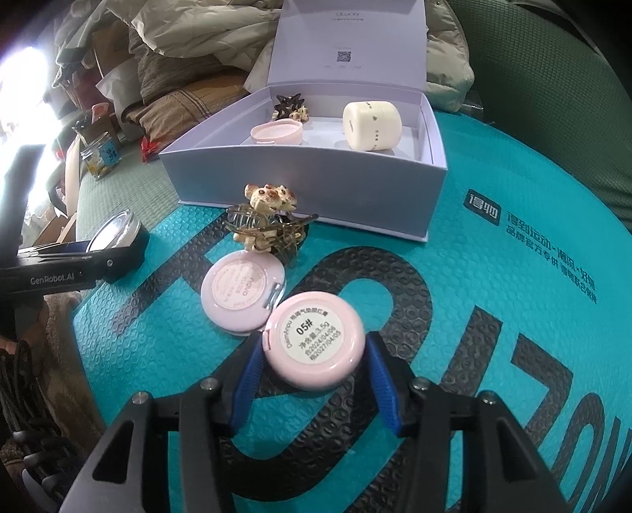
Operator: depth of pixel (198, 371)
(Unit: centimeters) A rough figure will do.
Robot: Around 12 cm.
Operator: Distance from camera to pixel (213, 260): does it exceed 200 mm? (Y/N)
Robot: N.
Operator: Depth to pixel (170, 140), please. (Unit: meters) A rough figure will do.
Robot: Around 0.31 m.
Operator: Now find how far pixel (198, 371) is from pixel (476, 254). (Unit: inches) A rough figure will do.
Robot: Around 8 in.
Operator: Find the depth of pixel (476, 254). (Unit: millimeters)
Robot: Around 149 mm.
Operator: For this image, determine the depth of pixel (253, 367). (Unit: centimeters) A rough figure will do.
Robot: Around 9 cm.
